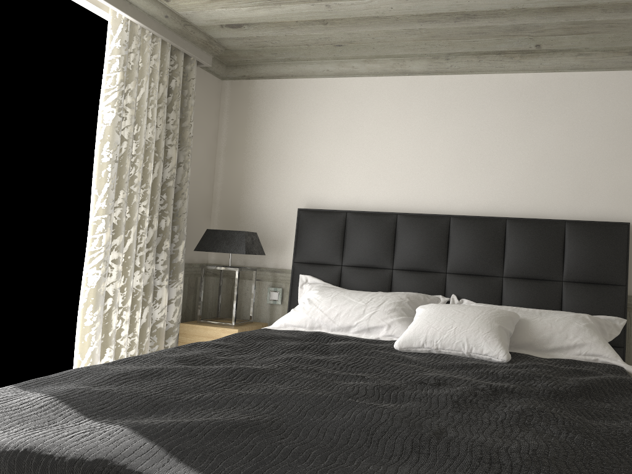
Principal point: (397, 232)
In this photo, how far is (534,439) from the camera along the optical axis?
1.57 m

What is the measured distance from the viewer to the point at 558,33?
344cm

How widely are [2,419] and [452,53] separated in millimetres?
3359

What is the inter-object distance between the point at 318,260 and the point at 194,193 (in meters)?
1.15

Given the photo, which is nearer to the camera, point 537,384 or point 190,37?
point 537,384

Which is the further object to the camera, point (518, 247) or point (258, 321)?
point (258, 321)

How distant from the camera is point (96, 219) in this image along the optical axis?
3236 mm

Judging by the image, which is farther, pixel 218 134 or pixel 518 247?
pixel 218 134

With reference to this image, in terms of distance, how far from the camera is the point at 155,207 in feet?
12.0

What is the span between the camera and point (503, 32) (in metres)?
3.48

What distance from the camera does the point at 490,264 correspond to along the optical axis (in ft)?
12.4

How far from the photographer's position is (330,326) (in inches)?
136

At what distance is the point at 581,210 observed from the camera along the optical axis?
3.76 meters

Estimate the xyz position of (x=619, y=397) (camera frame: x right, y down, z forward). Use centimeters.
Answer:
(92, 68, 223)

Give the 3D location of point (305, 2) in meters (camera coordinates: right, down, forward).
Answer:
(-0.55, -1.39, 3.24)

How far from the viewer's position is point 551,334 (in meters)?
3.10

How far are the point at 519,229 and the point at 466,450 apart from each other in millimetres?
2469

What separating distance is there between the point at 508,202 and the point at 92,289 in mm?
2769

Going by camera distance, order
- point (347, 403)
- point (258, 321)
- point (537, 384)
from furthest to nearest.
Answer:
point (258, 321) > point (537, 384) > point (347, 403)

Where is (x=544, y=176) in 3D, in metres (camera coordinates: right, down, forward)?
(1.05, -0.40, 3.84)

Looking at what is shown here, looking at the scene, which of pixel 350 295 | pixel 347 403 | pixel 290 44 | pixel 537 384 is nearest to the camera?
pixel 347 403

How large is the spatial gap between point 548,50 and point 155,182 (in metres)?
2.84

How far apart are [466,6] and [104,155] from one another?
7.69 feet
